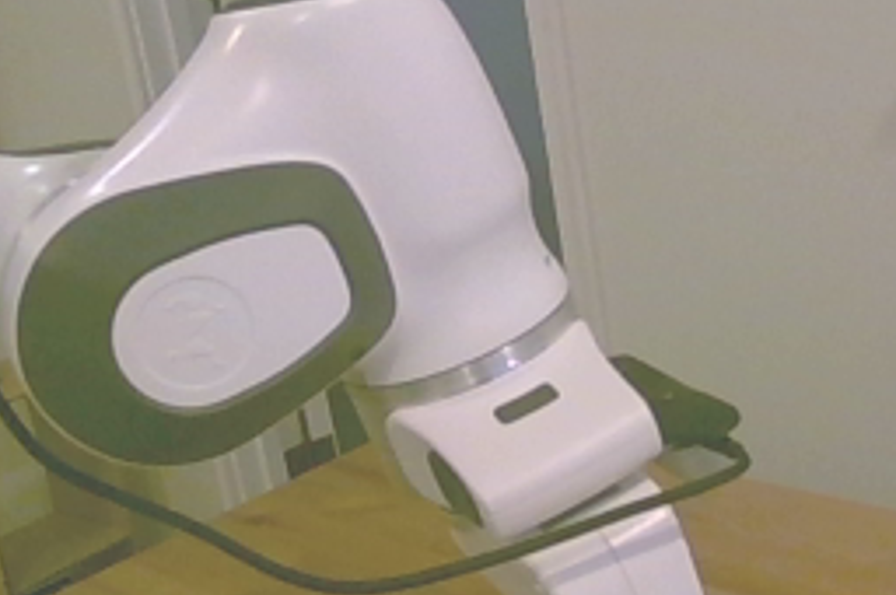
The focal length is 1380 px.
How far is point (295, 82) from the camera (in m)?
0.425
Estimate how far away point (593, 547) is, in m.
0.431
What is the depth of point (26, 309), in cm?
39.4
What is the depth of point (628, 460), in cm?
43.7
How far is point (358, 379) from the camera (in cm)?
47.9
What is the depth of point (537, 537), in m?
0.433
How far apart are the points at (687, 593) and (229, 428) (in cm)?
15.1
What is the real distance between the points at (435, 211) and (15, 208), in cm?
15.2
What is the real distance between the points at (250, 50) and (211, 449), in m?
0.122
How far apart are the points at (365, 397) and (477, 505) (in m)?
0.070
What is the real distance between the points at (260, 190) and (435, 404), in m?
0.096
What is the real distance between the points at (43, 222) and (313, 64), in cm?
9.2
